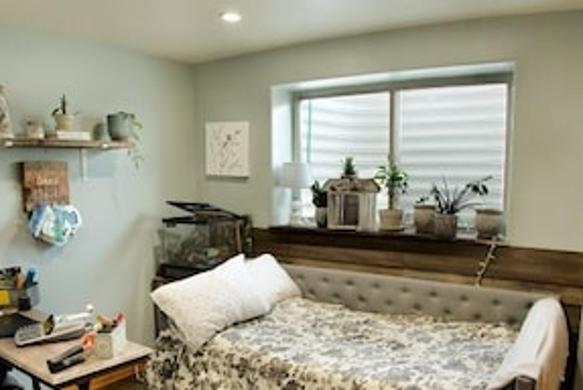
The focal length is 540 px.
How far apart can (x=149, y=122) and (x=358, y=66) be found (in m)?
1.64

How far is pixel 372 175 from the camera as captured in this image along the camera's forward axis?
402cm

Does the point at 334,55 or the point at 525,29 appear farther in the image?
the point at 334,55

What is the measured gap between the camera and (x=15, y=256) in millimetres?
3358

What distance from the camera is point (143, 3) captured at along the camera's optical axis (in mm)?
2907

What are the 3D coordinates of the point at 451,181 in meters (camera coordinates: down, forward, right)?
(-0.06, 3.70, 1.09)

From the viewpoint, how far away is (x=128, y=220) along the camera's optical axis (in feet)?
13.4

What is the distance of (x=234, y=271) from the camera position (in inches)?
141

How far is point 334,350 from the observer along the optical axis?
292cm

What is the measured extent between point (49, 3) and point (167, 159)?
1669mm

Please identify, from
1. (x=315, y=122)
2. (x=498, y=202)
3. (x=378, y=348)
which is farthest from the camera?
(x=315, y=122)

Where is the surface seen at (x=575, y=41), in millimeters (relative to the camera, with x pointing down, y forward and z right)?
(-806, 3076, 1551)

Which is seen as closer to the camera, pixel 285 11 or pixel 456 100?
pixel 285 11

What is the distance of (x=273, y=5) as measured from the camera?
117 inches

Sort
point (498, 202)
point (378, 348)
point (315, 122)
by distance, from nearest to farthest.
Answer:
point (378, 348) < point (498, 202) < point (315, 122)

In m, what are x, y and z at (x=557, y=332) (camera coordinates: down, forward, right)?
(0.68, 2.54, 1.30)

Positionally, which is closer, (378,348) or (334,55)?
(378,348)

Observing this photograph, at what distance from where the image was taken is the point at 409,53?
141 inches

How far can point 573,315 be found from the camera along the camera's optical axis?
3.01m

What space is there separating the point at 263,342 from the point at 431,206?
1447 millimetres

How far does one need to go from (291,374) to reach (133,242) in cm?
193

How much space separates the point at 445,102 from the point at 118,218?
2.47 m

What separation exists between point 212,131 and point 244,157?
39cm
